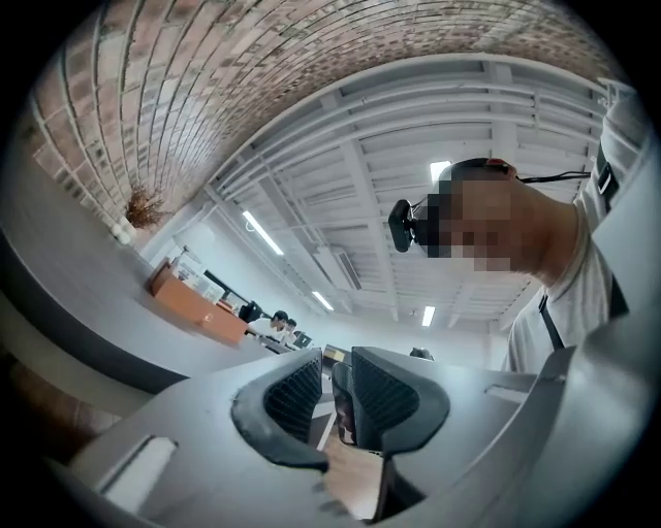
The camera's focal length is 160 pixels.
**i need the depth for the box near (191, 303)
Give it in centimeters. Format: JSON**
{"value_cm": 27.7}

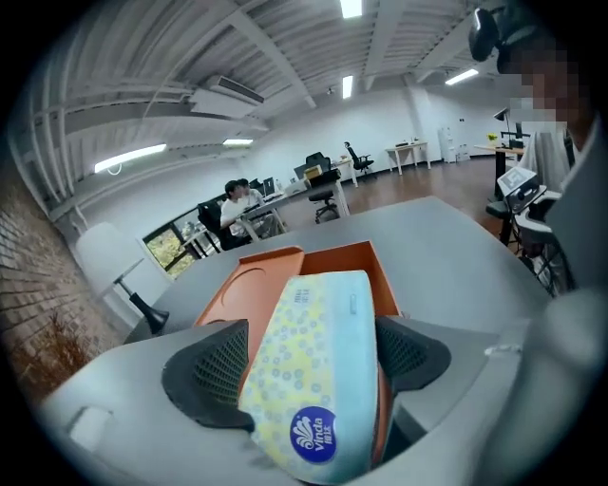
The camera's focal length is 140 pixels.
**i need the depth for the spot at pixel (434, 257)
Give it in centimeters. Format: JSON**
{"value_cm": 27.9}

